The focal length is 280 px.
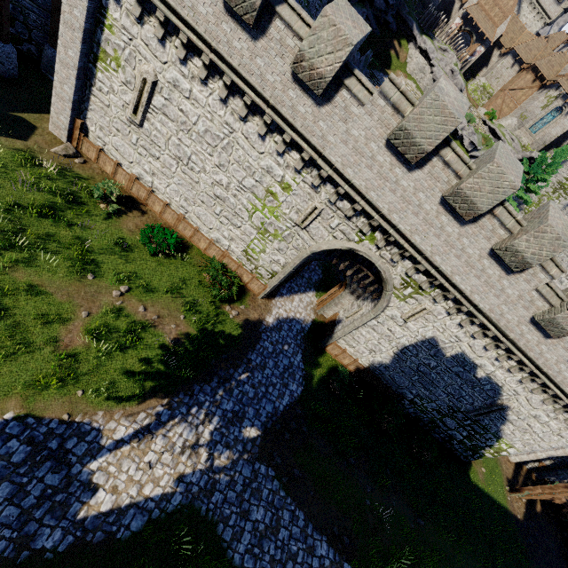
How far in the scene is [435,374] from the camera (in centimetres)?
1664

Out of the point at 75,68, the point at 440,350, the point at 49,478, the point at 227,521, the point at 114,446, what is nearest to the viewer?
the point at 49,478

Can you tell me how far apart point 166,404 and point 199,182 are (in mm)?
10014

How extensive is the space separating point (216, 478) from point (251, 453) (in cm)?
169

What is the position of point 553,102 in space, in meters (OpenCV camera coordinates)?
(35.39, -23.85, 37.31)

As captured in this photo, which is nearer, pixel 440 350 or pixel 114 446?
pixel 114 446

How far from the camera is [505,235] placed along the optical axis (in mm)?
10852

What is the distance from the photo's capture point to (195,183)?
1395cm

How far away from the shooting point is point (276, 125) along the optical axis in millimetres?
11430

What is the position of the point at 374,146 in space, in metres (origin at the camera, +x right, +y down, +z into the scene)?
(3.30, -5.03, 10.41)

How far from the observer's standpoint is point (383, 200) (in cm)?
1138

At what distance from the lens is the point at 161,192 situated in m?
14.8

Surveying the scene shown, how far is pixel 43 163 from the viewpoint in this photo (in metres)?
12.8

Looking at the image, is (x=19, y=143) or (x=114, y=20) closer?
(x=114, y=20)

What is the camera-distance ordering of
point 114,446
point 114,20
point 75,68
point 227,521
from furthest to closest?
point 75,68, point 114,20, point 227,521, point 114,446

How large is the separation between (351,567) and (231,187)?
16.3 m

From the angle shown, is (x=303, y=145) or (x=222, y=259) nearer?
(x=303, y=145)

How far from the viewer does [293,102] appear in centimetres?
1037

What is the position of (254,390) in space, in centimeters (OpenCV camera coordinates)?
(-139, 501, 1330)

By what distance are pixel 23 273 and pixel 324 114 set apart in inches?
483

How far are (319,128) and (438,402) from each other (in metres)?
17.3

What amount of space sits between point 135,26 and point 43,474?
1546cm

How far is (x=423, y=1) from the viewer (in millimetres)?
39656
